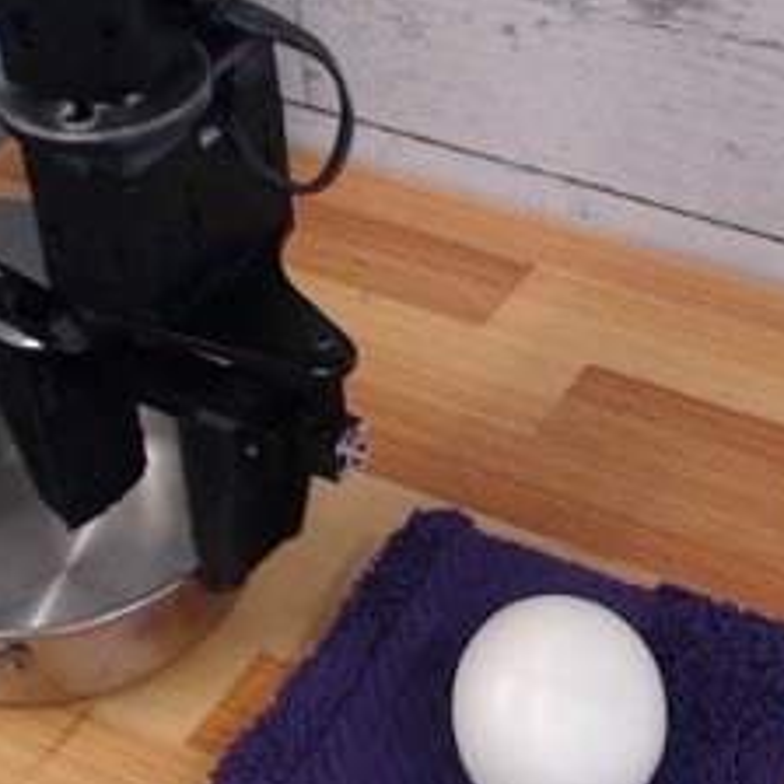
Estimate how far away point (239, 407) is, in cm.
41.3
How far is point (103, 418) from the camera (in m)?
0.461
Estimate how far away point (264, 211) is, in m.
0.426
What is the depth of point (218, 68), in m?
0.396
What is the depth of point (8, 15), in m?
0.372
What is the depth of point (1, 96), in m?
0.385
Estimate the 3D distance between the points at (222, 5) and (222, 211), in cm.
4.3
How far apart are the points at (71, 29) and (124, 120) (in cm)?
1.8
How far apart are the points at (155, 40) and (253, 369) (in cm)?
6.8
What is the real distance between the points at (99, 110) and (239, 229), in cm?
4.6
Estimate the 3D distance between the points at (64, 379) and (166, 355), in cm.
2.7
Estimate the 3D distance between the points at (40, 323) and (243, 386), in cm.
5.4
